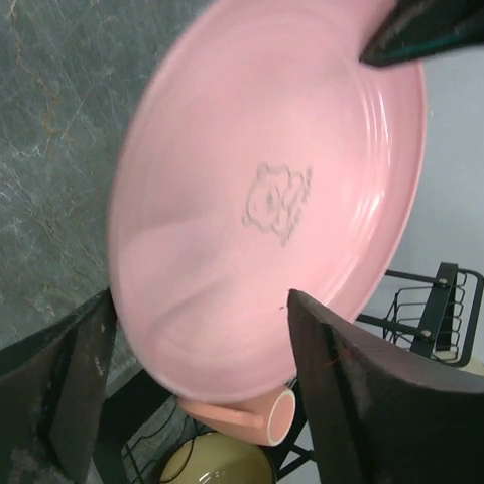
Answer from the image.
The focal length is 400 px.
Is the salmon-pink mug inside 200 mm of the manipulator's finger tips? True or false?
false

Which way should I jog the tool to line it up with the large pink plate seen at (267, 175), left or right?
right

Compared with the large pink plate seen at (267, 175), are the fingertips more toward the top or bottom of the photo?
bottom

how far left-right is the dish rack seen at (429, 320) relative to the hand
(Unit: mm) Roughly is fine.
223 mm to the right

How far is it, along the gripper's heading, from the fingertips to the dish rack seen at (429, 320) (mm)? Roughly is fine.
roughly 111 mm

